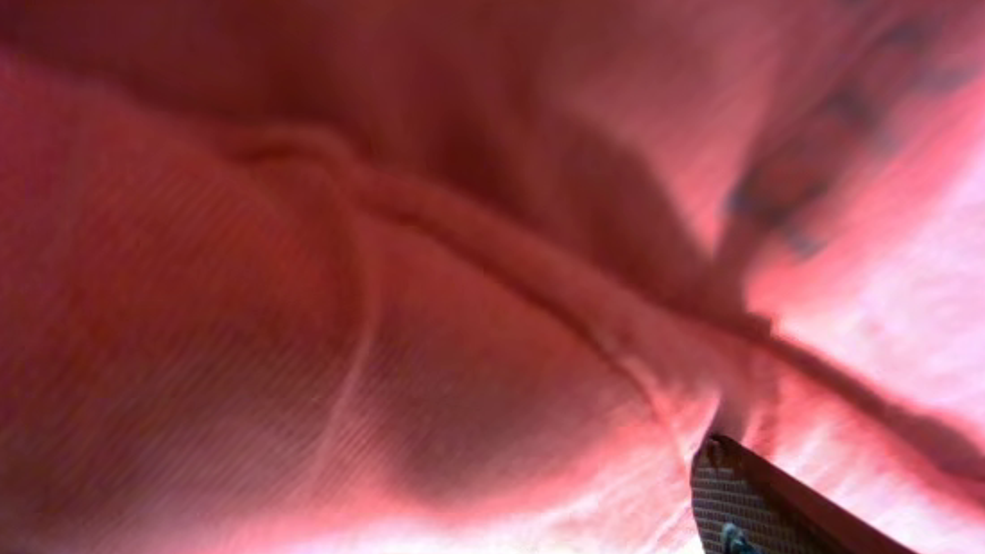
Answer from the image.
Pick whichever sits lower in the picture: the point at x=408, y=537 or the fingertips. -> the point at x=408, y=537
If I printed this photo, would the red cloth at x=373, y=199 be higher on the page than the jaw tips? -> yes
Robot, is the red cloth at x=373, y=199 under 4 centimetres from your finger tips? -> no
